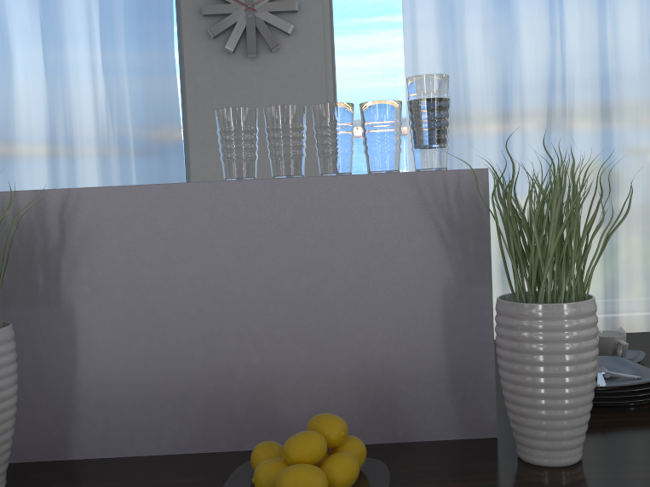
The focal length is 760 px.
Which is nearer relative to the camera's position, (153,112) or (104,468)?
(104,468)

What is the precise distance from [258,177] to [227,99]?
1.47 feet

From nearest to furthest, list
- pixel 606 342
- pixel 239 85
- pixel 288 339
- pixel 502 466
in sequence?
pixel 502 466, pixel 288 339, pixel 606 342, pixel 239 85

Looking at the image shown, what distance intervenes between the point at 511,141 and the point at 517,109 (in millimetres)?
181

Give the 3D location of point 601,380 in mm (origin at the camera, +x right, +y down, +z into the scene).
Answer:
(514, 254, 1409)

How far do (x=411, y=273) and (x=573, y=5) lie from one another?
343 centimetres

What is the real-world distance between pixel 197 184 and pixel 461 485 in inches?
24.0

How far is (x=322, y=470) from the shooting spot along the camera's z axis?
1.01 meters

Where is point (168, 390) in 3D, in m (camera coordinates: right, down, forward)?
(-0.26, 0.24, 1.24)

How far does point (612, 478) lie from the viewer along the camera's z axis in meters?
1.06

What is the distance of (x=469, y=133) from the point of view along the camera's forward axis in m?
4.19

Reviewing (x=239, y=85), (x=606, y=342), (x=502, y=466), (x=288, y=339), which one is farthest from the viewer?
(x=239, y=85)

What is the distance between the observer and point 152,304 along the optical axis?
1.23 metres

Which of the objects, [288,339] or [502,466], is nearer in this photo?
[502,466]

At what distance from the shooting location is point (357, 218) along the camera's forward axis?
1229mm

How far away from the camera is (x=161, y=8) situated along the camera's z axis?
13.3 ft

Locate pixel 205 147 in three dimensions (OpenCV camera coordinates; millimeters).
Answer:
(-643, -516, 4062)

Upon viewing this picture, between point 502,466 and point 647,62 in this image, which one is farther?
point 647,62

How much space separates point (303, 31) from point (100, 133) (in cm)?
123

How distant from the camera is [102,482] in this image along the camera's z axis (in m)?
1.13

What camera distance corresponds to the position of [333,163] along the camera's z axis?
1246 millimetres

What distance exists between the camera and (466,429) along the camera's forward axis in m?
1.26

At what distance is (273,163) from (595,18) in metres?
3.43
